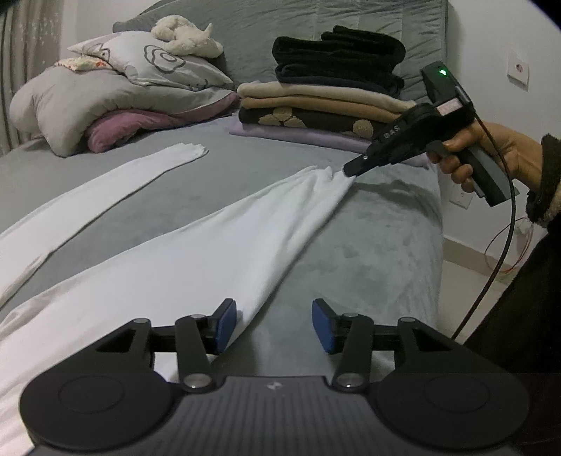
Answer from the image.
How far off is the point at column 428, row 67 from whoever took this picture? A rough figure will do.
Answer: Close to 21 centimeters.
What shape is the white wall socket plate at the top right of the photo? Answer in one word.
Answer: Square
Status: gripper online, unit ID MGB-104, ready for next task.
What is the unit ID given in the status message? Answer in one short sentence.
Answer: The unit ID is MGB-104.
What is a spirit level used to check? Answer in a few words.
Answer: Whether a surface is level
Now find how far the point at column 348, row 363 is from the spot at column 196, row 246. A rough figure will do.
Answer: approx 18 centimeters
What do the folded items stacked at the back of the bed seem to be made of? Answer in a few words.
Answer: Soft fabric
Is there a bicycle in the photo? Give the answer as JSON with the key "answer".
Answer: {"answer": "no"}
